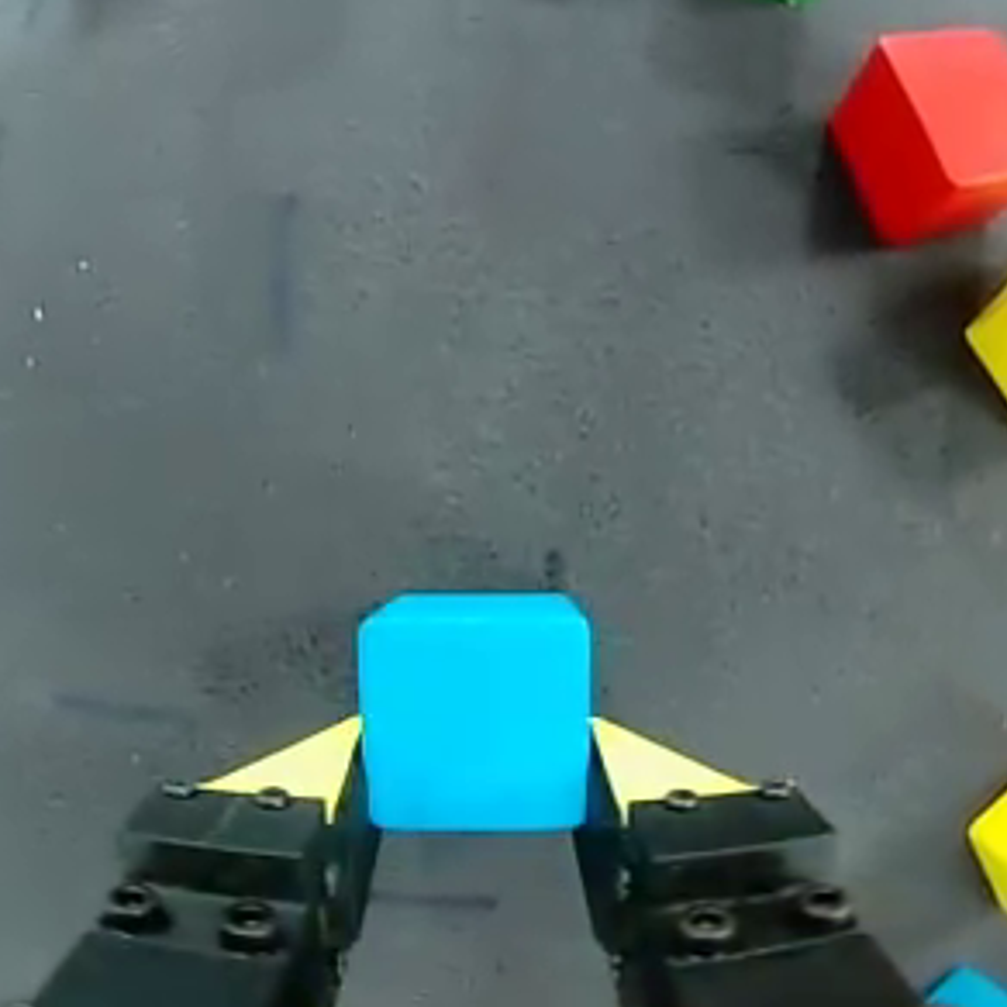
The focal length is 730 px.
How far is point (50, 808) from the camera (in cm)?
13.2
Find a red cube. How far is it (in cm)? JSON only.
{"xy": [943, 136], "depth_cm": 9.3}
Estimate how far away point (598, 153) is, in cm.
12.9
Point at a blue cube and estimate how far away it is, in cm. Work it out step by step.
Position in the image: (477, 681)
Edge pixels: (360, 712), (591, 712)
Size in pixels = 591 − 360 = 231 px
Real size ≈ 3.1 cm
Depth = focal length × real size / size in pixels = 730 × 3.1 / 231 = 9.8 cm
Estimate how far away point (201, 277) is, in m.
0.14
